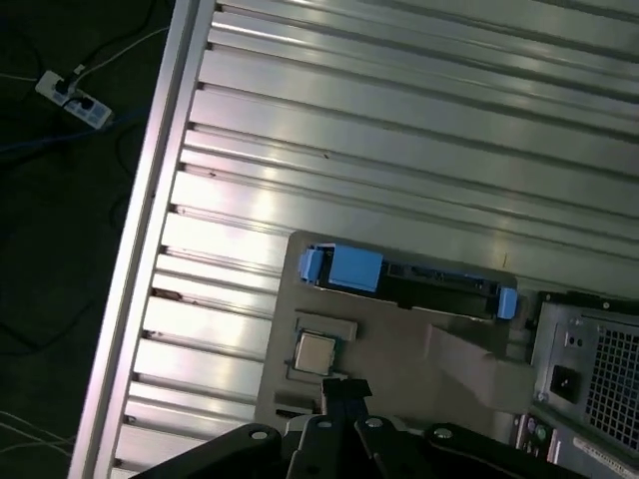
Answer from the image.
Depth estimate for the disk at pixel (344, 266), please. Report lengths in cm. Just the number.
21.2

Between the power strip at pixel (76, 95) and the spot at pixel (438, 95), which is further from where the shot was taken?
power strip at pixel (76, 95)

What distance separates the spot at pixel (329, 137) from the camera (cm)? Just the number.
37.7

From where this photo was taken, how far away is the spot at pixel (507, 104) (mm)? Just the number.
381

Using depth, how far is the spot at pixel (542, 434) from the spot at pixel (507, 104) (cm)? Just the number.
30.0

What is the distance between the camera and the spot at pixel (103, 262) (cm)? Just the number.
117.9

